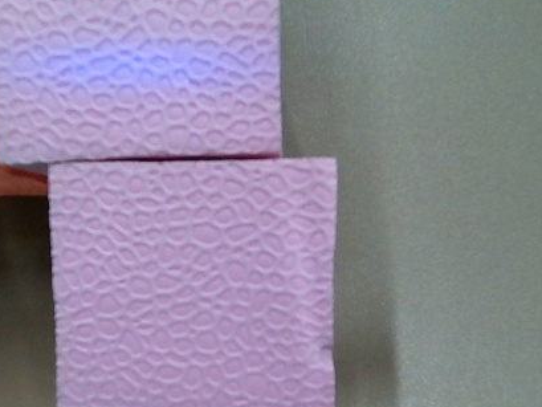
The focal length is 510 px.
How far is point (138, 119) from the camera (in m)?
0.103
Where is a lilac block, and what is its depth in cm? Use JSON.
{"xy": [192, 265], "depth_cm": 10.6}
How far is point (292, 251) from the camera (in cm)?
10.5
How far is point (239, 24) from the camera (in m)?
0.100
